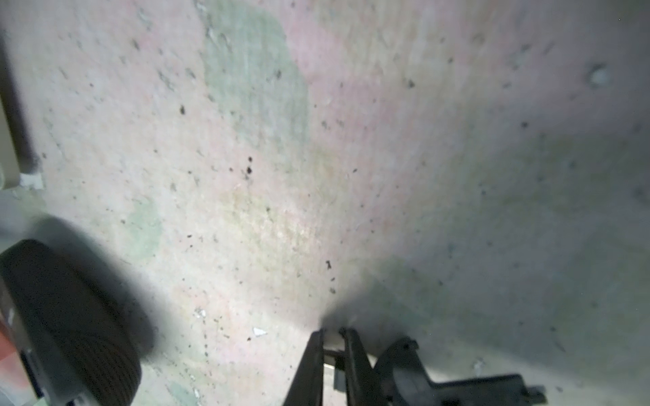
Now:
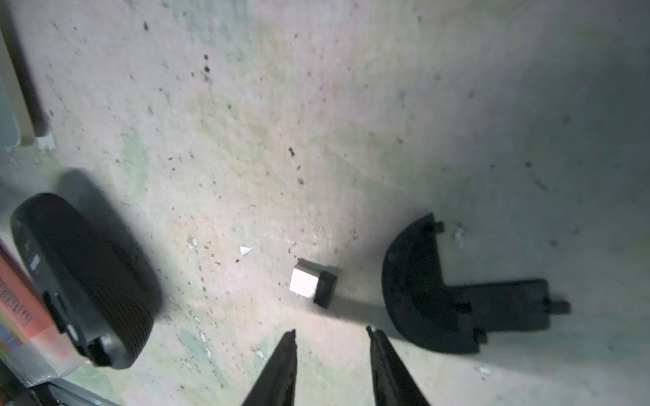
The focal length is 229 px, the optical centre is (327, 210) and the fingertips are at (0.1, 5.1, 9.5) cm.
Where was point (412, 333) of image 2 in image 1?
out of view
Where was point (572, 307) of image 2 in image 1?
out of view
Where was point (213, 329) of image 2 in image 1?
[210, 389]
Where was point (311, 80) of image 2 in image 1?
[363, 211]
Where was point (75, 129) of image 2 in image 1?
[73, 179]
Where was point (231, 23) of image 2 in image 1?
[286, 138]
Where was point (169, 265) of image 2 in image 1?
[169, 326]
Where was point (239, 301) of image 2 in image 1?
[243, 372]
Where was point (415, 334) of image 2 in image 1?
out of view
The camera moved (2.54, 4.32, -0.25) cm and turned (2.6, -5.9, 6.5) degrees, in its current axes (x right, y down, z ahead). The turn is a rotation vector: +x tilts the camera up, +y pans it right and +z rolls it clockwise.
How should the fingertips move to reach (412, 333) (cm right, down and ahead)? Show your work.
In image 1: out of view, so can't triangulate
Depth by eye ≈ 8.9 cm
Right of the camera ≈ 3.3 cm
Down from the camera ≈ 4.5 cm
From the fingertips = (right, down, depth) - fingertips = (3.3, 4.5, 8.9) - (0.1, 5.1, 9.5) = (3.2, -0.6, -0.6) cm
Between the fingers? maybe
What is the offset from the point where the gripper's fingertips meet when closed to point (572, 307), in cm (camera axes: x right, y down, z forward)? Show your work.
In image 1: out of view, so can't triangulate
Depth by eye ≈ 7.5 cm
Right of the camera ≈ 8.1 cm
Down from the camera ≈ 3.0 cm
From the fingertips = (right, down, depth) - fingertips = (8.1, 3.0, 7.5) - (0.1, 5.1, 9.5) = (8.0, -2.1, -2.0) cm
Between the fingers? no
